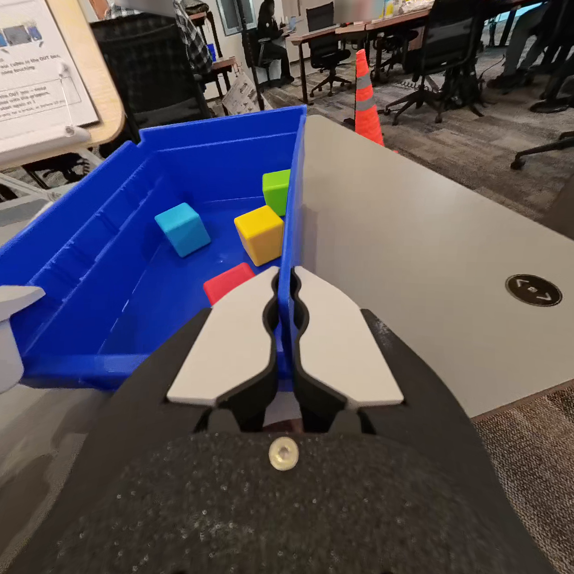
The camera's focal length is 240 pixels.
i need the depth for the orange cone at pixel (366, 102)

153.2 cm

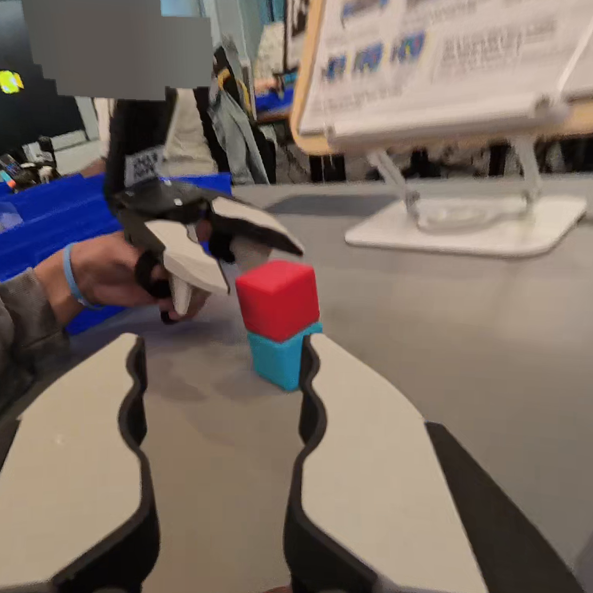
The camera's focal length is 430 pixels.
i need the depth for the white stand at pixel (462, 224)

55.0 cm

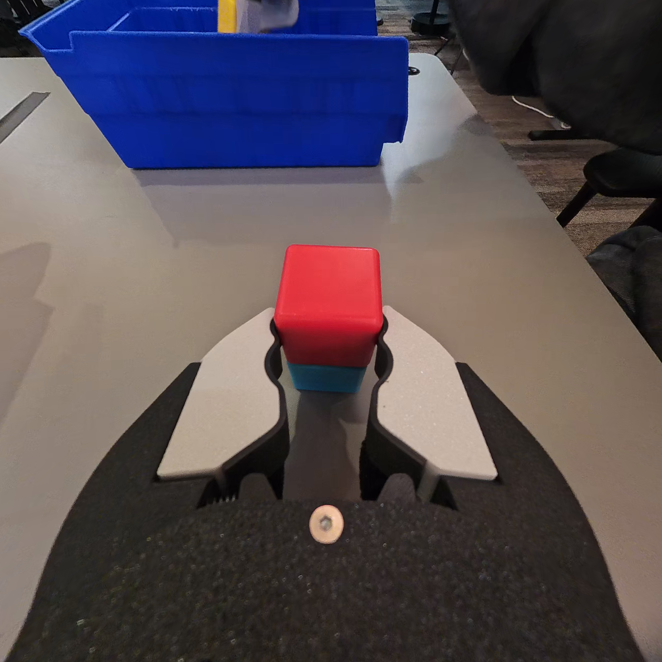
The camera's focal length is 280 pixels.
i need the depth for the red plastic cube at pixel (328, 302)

10.7 cm

